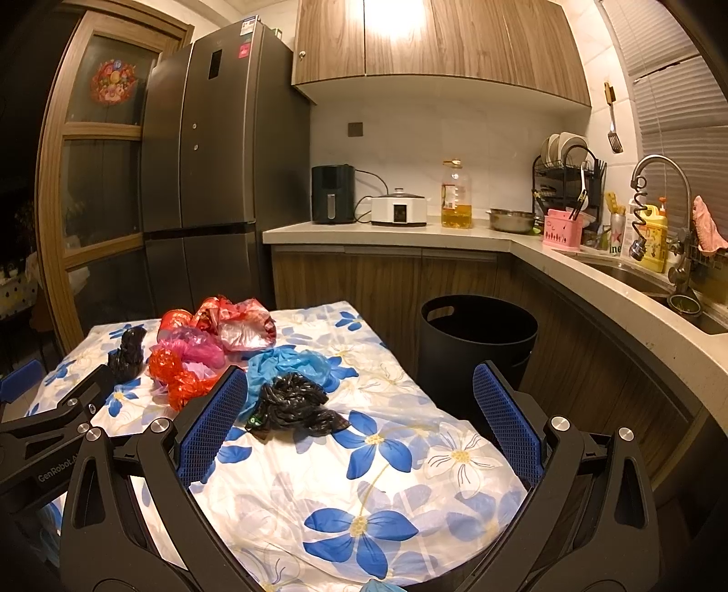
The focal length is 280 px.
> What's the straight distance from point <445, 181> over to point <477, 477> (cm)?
128.4 cm or so.
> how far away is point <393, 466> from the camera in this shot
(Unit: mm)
261 mm.
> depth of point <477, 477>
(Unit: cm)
About 23.7 cm from the camera.
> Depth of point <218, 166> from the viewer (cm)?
90.8 cm from the camera.
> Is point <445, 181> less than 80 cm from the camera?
No
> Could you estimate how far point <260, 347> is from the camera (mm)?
425 mm or so.
